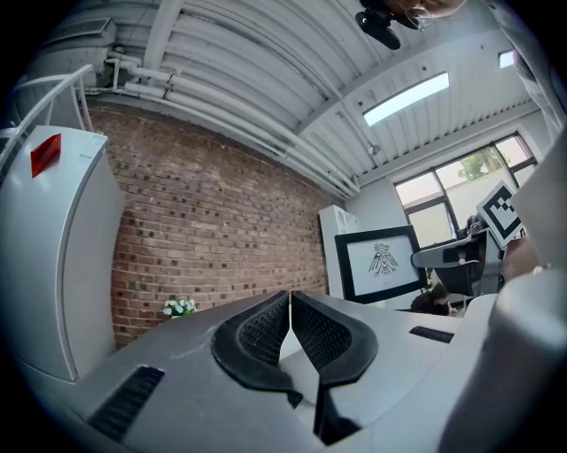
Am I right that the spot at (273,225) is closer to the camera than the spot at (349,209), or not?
yes
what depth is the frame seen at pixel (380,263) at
0.18 metres
